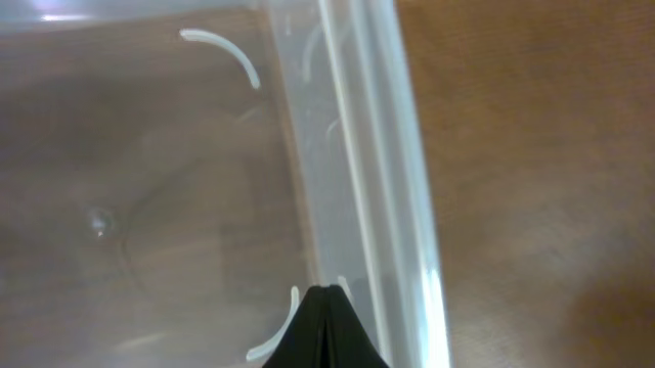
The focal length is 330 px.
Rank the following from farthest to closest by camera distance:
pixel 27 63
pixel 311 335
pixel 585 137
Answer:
1. pixel 585 137
2. pixel 27 63
3. pixel 311 335

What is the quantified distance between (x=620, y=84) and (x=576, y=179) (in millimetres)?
55

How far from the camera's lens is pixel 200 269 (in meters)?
0.148

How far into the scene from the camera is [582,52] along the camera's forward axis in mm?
168

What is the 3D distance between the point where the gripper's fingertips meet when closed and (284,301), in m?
0.065

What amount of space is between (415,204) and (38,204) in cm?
16.5

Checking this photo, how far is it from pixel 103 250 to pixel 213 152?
6.3 cm

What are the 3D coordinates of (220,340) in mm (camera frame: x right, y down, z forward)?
(-49, 71, 150)

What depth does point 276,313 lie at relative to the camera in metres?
0.153

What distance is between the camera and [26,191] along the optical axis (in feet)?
0.451

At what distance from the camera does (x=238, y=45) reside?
0.146 metres

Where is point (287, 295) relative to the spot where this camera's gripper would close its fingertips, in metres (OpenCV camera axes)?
(-0.018, 0.018, 0.058)

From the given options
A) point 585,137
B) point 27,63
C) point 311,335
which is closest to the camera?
point 311,335

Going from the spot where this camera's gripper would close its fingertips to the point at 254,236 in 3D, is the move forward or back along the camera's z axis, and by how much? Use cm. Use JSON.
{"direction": "forward", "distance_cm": 5.5}

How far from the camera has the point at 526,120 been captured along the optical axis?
165 mm

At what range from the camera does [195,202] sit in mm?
146

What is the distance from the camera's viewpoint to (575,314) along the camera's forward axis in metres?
0.173

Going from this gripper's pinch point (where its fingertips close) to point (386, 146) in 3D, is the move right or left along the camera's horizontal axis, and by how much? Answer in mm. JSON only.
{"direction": "right", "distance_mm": 28}

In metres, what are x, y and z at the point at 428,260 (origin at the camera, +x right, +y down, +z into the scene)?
(0.049, 0.037, 0.161)

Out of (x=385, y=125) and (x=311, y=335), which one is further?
(x=385, y=125)

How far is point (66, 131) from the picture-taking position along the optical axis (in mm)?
138

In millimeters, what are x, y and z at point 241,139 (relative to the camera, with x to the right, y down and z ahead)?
(-39, -20, 148)

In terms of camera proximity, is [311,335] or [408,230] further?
[408,230]

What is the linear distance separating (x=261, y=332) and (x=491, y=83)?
162 mm

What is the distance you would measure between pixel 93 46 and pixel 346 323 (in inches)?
5.95

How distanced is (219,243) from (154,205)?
1.28 inches
